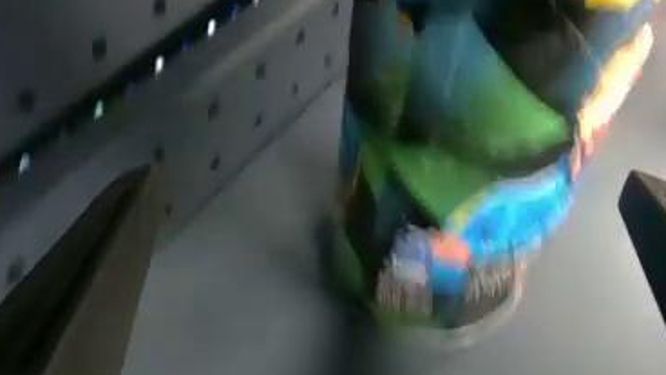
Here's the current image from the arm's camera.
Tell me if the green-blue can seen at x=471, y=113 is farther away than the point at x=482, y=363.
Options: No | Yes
No
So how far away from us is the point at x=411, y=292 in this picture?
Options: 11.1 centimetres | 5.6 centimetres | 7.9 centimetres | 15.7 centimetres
15.7 centimetres
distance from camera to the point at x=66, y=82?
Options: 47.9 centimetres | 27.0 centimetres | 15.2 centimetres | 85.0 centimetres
15.2 centimetres
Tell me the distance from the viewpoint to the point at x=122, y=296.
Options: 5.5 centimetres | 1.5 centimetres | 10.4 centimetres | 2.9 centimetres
10.4 centimetres
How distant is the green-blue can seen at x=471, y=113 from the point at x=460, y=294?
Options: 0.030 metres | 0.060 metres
0.060 metres
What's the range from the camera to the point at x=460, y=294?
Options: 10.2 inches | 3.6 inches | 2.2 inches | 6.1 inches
6.1 inches
